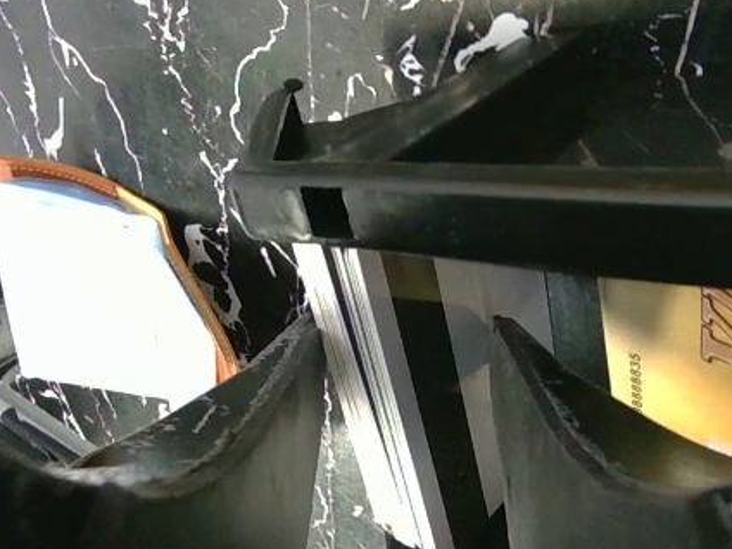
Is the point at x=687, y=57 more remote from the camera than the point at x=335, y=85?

no

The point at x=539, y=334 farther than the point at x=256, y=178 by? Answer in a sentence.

The difference in camera distance, the point at x=539, y=334 minus the point at x=256, y=178, is 0.072 meters.

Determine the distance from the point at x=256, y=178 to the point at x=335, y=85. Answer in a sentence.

The actual distance between the point at x=256, y=178 and the point at x=335, y=85 is close to 0.093 meters.

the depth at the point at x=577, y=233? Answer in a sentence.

The estimated depth of the point at x=577, y=233 from the camera is 0.063 meters.

